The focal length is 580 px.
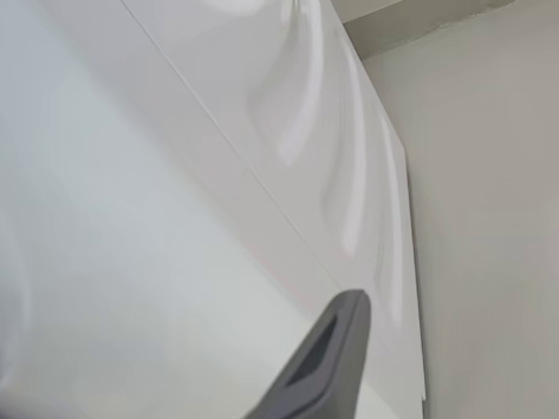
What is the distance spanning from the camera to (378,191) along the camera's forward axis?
0.57m

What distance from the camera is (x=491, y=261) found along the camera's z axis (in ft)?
1.84

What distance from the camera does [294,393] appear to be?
0.272 feet

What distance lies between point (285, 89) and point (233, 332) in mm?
172

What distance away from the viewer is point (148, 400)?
415mm

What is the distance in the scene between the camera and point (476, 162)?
2.246 feet

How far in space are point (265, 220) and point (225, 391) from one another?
13.1 cm

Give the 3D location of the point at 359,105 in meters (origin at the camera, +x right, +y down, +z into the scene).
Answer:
(0.081, -0.107, 0.608)

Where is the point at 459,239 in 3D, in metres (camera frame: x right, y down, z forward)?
(0.189, 0.032, 0.609)

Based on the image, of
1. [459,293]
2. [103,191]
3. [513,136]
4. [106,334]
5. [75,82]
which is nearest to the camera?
[75,82]

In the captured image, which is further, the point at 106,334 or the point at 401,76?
the point at 401,76

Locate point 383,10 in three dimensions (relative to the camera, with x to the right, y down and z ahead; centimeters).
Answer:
(16.6, -32.8, 95.8)

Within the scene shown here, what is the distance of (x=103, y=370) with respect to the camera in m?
0.39

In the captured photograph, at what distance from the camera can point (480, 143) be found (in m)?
0.70

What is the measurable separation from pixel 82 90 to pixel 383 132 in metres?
0.44

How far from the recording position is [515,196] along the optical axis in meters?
0.61

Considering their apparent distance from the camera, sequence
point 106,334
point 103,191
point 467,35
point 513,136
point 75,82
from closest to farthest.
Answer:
point 75,82, point 103,191, point 106,334, point 513,136, point 467,35

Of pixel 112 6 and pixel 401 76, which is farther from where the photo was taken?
pixel 401 76

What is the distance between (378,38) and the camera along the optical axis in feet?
3.25

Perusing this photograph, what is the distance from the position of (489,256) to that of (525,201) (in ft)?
0.27

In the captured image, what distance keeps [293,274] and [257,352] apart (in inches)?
2.31

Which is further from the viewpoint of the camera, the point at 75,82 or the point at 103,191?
the point at 103,191

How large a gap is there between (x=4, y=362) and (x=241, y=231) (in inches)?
7.29
